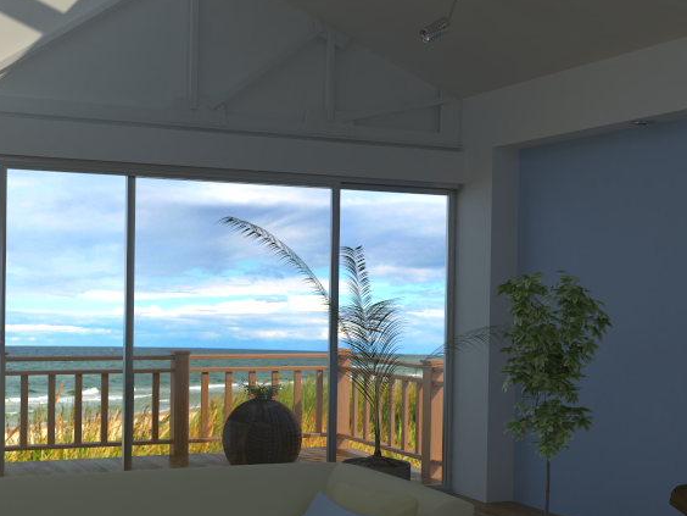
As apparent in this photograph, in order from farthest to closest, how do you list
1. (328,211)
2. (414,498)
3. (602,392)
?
(328,211) > (602,392) > (414,498)

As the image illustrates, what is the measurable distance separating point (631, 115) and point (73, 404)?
11.0 ft

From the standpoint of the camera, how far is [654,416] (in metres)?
5.72

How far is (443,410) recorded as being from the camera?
707 centimetres

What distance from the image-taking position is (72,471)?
19.4ft

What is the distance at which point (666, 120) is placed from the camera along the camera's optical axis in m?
5.67

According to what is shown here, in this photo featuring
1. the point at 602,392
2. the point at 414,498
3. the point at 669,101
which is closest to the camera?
the point at 414,498

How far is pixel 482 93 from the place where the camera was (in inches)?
271

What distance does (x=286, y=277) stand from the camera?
21.4 feet

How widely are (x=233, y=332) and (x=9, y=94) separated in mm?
1842

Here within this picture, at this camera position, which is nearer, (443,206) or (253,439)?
(253,439)

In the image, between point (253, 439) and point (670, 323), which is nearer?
point (670, 323)

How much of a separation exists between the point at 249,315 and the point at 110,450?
113 centimetres

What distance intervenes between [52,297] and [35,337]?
0.24 m

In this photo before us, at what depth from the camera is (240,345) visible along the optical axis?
637 cm

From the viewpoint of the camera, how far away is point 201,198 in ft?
20.6

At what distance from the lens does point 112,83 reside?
609 cm

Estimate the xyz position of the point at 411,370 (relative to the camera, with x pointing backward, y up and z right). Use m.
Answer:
(-6.96, -0.72, 0.43)

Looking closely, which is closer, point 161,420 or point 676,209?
point 676,209

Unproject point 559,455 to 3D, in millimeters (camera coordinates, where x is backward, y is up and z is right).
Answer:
(-6400, -1165, 1273)

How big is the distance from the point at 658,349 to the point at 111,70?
3.35m

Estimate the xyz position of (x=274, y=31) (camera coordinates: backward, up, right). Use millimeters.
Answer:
(-6550, 1361, -417)

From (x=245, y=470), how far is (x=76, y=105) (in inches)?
112
